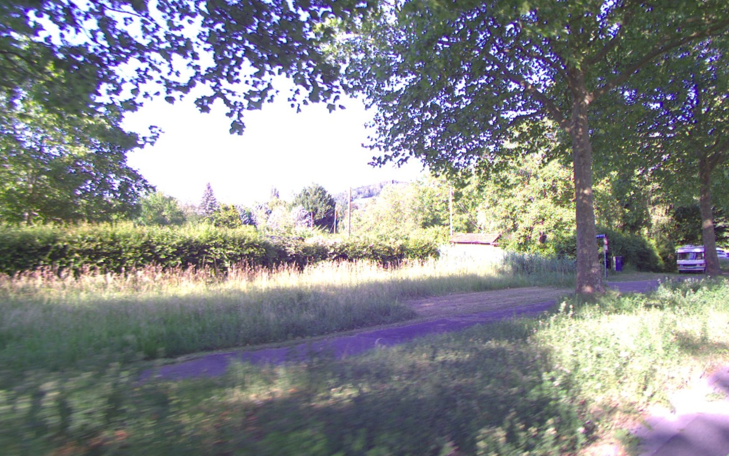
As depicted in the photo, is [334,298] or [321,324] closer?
[321,324]

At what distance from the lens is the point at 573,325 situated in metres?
7.65

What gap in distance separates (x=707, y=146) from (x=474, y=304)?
53.2 ft

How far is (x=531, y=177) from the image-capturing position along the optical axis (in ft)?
141

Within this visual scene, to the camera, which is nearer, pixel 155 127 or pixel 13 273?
pixel 155 127

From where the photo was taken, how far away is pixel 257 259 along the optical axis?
2150cm

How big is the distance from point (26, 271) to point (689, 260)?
52331 millimetres

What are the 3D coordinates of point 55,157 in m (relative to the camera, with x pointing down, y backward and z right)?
(-2.88, -19.37, -13.07)

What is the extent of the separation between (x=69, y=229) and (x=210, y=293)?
5238 mm

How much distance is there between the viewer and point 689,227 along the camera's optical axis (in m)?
53.5

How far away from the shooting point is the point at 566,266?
31.2 metres

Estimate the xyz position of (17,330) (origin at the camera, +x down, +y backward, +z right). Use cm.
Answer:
(230, -1055, -810)

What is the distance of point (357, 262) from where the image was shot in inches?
1095

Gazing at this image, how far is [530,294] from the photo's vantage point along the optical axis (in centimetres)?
2310

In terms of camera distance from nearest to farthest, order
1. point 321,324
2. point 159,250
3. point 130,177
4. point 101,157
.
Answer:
point 321,324 < point 159,250 < point 101,157 < point 130,177

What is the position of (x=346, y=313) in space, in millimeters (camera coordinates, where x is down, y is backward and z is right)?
(2582, -14549, -566)

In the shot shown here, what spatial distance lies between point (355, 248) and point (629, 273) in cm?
2251

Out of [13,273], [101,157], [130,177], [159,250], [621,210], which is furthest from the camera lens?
[621,210]

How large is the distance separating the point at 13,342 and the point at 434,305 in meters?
13.8

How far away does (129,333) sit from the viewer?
10.7 meters

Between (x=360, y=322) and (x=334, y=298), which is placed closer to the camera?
(x=360, y=322)

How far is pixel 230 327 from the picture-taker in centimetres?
1227

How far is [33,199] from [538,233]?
3361 cm
